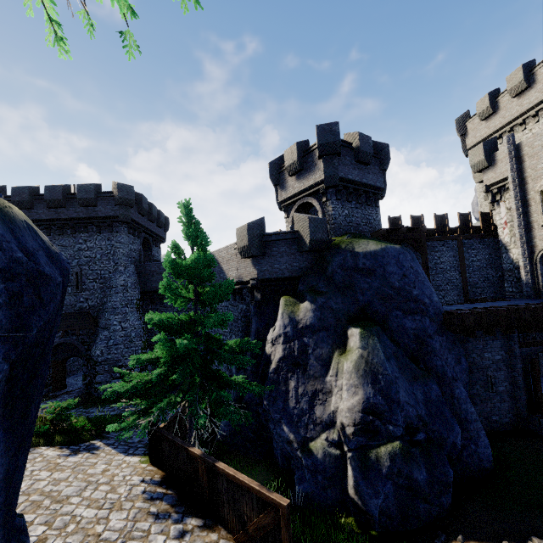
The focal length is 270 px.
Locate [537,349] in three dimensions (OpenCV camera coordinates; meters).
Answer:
(13.29, 3.88, 13.56)

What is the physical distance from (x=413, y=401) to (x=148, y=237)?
90.7ft

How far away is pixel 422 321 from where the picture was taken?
41.9 feet

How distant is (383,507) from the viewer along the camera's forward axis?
8688 mm

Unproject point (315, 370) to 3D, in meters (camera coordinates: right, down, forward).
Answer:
(1.87, 4.24, 11.64)

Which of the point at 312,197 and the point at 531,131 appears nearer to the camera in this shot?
the point at 312,197

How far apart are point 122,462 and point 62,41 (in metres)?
11.8

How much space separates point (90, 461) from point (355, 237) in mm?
15587

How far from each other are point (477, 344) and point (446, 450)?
19.7 feet

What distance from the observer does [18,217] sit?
212 centimetres

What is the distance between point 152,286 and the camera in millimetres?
24828

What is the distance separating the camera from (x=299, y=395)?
37.4 ft

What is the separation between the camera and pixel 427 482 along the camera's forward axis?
8.91 metres

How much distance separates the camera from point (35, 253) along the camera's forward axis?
2062 mm

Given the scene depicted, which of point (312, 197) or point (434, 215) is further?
point (434, 215)

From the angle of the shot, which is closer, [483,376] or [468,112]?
[483,376]

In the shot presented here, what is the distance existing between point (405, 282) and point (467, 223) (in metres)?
13.6

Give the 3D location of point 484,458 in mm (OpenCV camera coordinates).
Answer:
(8375, 7343, 10656)

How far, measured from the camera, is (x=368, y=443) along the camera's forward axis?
9.58 m

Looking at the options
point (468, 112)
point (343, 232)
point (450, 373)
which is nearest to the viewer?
point (450, 373)

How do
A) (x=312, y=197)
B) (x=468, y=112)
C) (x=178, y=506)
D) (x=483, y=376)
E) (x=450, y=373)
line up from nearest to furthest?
(x=178, y=506) → (x=450, y=373) → (x=483, y=376) → (x=312, y=197) → (x=468, y=112)

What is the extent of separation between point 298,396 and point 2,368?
11194mm

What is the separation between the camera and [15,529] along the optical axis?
10.2ft
